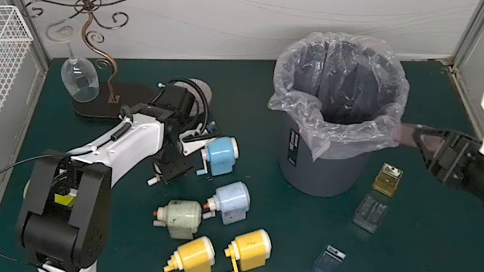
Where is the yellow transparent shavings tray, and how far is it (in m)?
(388, 179), 0.998 m
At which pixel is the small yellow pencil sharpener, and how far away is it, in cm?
(196, 258), 80.4 cm
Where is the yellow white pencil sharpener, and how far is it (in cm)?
(247, 252), 81.1 cm
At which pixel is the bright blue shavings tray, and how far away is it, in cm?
(331, 262), 87.8 cm
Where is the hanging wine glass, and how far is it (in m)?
(80, 79), 0.911 m
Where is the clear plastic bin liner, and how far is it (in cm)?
(347, 94), 97.6 cm
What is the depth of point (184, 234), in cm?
87.5
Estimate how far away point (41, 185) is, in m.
0.520
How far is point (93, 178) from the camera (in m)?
0.511
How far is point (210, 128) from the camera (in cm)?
89.9
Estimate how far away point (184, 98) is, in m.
0.816
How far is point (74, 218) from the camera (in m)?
0.508
